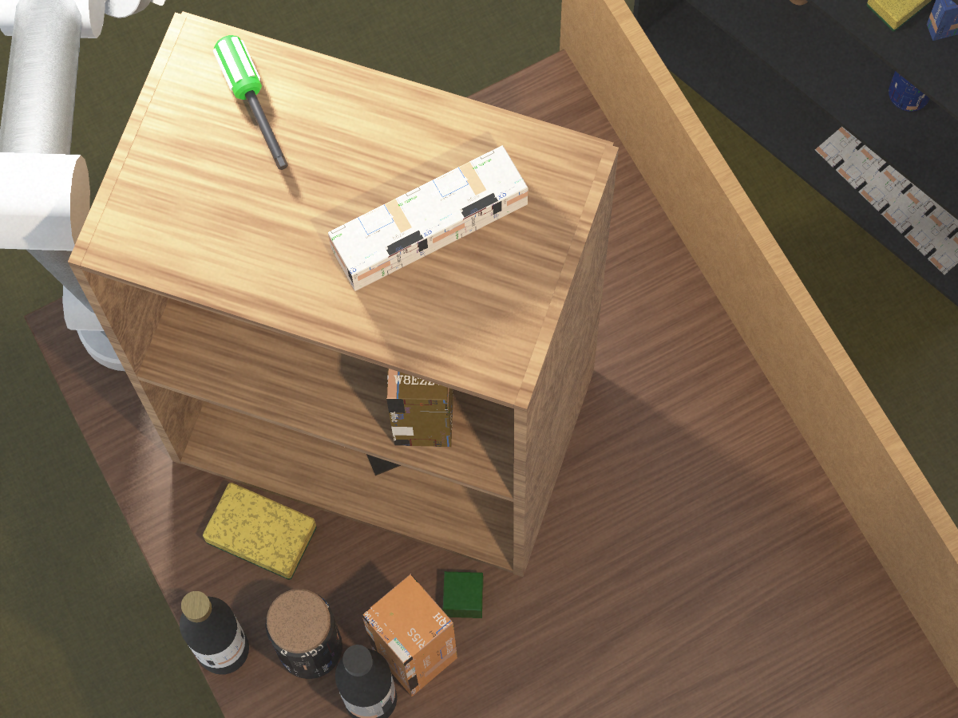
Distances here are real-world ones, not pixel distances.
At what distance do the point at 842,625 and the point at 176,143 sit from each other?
3.254 ft

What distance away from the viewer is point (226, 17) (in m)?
3.695

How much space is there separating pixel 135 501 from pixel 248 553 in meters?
0.159

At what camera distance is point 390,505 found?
254.1cm

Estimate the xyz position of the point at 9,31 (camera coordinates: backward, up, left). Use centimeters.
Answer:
(-234.5, 35.2, 50.5)

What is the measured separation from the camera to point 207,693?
332.3 centimetres

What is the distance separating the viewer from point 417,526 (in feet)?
8.307

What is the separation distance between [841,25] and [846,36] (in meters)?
0.284

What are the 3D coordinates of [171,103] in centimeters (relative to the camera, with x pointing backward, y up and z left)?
(-201.5, 23.6, 28.4)

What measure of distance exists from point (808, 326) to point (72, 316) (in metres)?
0.831

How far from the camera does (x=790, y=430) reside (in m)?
2.576

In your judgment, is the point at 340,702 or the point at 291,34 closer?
the point at 340,702

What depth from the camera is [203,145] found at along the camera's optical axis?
2.001 m

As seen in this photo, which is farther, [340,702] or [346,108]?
[340,702]

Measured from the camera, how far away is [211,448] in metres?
2.566

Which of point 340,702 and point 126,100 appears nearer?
point 340,702

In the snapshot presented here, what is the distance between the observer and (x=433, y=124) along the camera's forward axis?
78.92 inches
